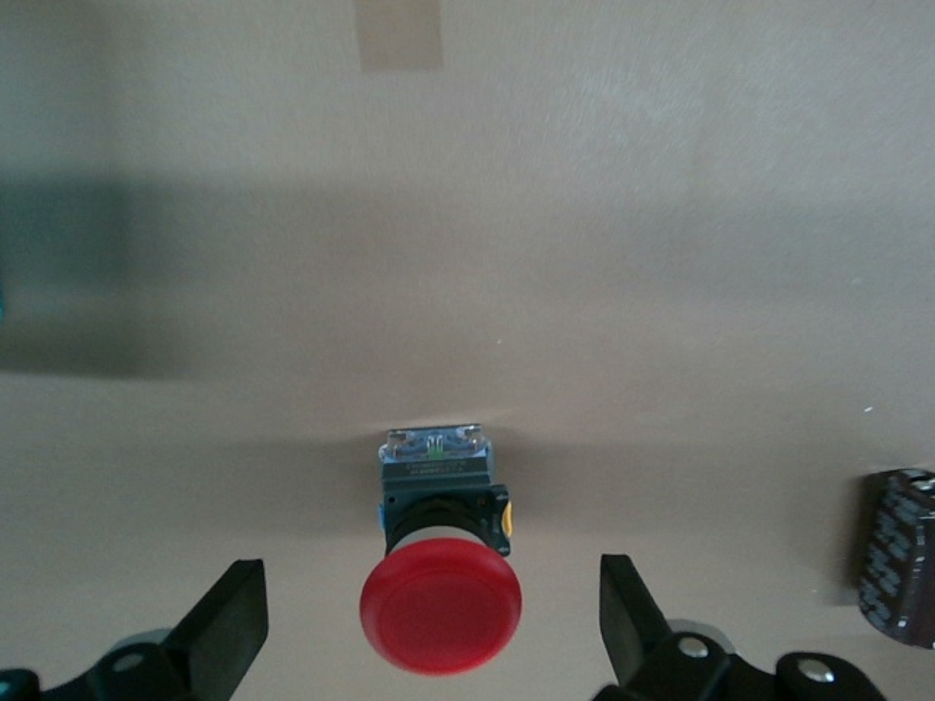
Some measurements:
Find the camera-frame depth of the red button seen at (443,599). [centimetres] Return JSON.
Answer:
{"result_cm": 12.9}
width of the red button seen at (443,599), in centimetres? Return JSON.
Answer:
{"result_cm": 3.7}
